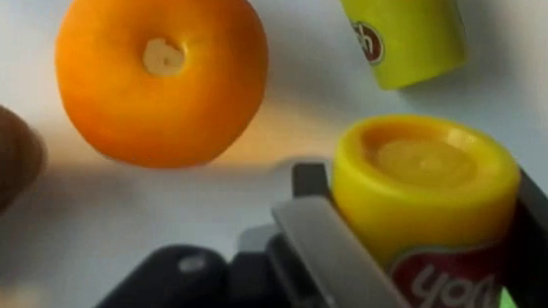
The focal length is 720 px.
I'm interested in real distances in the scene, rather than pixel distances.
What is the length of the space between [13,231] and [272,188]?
10.6cm

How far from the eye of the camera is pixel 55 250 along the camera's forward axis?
296 mm

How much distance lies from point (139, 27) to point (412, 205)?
0.150 m

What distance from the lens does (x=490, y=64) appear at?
1.009 ft

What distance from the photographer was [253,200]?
0.300 metres

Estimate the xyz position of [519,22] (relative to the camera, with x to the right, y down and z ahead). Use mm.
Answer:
(106, -57, 308)

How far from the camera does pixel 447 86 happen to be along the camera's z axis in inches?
12.06

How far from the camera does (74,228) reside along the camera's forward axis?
297 mm

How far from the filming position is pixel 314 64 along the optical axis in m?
0.303

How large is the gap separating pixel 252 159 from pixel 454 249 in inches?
6.85

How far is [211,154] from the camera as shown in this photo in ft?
0.871

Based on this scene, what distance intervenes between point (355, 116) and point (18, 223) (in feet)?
0.474

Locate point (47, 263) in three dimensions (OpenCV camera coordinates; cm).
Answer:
(-9.1, 4.4, 29.6)

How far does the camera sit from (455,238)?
0.132m

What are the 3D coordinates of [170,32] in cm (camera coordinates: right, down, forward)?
(-3.6, -4.3, 25.3)

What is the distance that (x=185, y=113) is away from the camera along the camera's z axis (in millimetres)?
250

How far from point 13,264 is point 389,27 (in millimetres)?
176

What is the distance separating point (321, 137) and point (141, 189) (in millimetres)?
77
